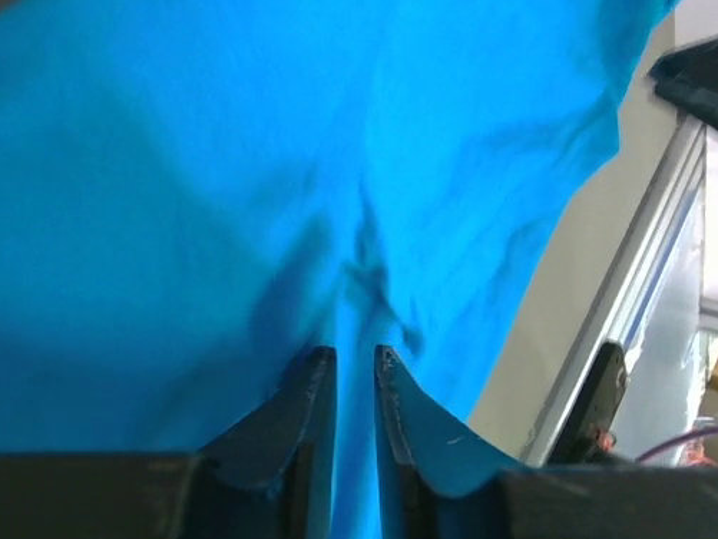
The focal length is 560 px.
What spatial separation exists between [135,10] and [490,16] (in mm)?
118

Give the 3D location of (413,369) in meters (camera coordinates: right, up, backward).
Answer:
(0.018, -0.033, -0.186)

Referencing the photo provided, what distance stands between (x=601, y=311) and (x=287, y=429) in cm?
32.5

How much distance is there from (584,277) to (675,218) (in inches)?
6.89

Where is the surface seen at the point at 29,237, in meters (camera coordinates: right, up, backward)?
(-0.054, 0.005, -0.090)

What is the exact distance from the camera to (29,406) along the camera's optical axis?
96 mm

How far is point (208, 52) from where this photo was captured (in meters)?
0.106

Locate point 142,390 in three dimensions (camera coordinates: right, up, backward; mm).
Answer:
(-44, -25, -112)

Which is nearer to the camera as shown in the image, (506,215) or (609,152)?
(506,215)

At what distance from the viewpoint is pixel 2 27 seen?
81 mm

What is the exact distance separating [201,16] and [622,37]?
21.6cm

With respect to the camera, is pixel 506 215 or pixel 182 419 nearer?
pixel 182 419

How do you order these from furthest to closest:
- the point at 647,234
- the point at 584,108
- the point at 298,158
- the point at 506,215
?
the point at 647,234 > the point at 584,108 > the point at 506,215 > the point at 298,158

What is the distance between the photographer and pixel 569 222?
28.9cm

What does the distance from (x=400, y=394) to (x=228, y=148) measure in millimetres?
60

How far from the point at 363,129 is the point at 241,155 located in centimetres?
3.7

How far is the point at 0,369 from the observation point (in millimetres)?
91

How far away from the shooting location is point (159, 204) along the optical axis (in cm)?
10.6

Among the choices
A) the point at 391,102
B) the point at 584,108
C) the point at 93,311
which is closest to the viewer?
the point at 93,311

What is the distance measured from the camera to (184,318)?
0.379 ft

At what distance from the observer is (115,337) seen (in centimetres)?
10.5

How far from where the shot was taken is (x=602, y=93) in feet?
0.809
